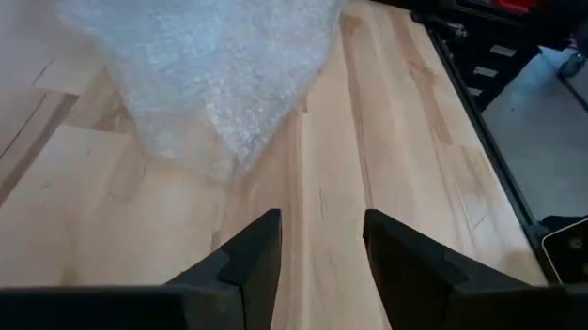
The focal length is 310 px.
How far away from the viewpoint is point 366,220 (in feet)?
0.334

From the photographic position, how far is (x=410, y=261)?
7.2cm

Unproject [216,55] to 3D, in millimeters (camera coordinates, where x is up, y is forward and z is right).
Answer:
(98, 276, -70)

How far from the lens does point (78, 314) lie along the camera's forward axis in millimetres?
35

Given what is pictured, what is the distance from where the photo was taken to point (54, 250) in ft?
0.502

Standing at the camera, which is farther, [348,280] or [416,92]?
[416,92]

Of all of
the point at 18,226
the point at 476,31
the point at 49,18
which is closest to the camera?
the point at 18,226

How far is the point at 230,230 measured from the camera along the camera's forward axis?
7.10 inches

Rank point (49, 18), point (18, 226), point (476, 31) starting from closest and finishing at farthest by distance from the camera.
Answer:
1. point (18, 226)
2. point (49, 18)
3. point (476, 31)

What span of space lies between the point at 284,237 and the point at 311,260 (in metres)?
0.021

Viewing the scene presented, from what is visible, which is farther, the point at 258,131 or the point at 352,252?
the point at 258,131

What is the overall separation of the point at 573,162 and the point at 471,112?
5.391 feet

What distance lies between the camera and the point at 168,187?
0.619ft

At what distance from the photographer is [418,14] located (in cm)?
44.1

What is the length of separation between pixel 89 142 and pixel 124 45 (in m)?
0.105

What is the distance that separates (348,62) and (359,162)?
0.451ft

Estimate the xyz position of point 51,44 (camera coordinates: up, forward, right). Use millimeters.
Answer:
(94, 240, -190)

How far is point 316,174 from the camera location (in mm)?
220

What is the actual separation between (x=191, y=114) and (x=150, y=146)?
0.131 feet

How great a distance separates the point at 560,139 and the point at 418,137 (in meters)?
1.811

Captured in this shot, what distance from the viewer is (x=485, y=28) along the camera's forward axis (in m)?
0.467

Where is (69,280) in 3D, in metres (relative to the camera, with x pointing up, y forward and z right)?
(-0.056, 0.146, -0.109)

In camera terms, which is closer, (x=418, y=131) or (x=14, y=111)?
(x=14, y=111)
